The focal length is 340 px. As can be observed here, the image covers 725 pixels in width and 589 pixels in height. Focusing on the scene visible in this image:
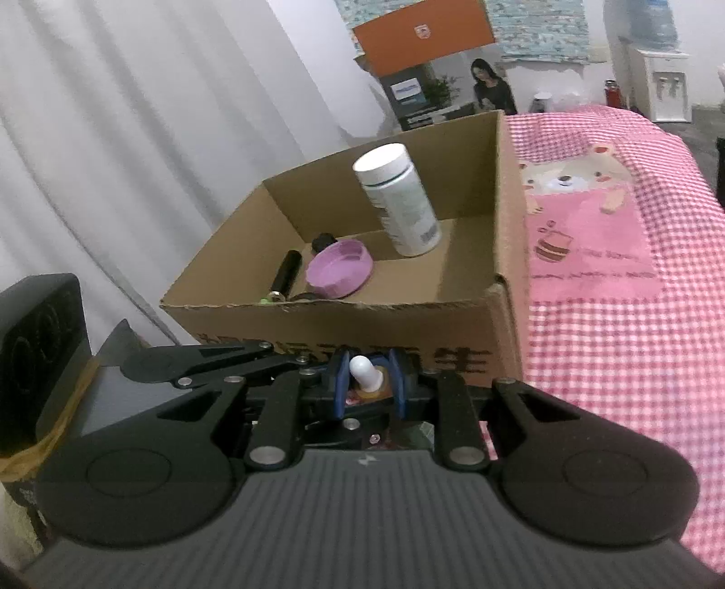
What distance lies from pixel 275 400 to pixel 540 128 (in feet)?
1.715

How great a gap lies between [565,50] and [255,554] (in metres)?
1.848

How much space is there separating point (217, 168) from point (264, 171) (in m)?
0.217

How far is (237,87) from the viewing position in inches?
47.15

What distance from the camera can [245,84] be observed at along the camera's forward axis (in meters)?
1.229

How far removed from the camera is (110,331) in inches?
34.12

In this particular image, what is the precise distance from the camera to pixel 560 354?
0.214 metres

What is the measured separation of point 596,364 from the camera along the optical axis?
0.194 metres

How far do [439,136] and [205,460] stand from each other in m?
0.326

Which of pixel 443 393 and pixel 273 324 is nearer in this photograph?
pixel 443 393

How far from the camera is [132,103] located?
2.831 ft

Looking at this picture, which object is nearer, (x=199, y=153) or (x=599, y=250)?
(x=599, y=250)

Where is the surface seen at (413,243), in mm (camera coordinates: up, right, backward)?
(43, 48, -352)

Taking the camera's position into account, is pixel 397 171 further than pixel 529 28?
No

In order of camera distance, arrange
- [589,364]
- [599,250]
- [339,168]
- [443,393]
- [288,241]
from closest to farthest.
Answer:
1. [443,393]
2. [589,364]
3. [599,250]
4. [339,168]
5. [288,241]

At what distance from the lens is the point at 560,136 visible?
1.299ft

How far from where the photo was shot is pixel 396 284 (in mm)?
347

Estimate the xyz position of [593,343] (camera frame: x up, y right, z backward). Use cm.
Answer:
(-4.3, 16.5, -20.6)

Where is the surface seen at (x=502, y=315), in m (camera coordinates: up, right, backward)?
(-0.015, 0.065, -0.155)

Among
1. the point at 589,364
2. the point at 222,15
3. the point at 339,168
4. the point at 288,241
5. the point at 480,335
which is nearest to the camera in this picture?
the point at 480,335

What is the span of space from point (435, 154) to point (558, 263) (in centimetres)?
16.1

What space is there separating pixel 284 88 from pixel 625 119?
136.5 centimetres

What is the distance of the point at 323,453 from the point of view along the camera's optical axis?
0.198ft
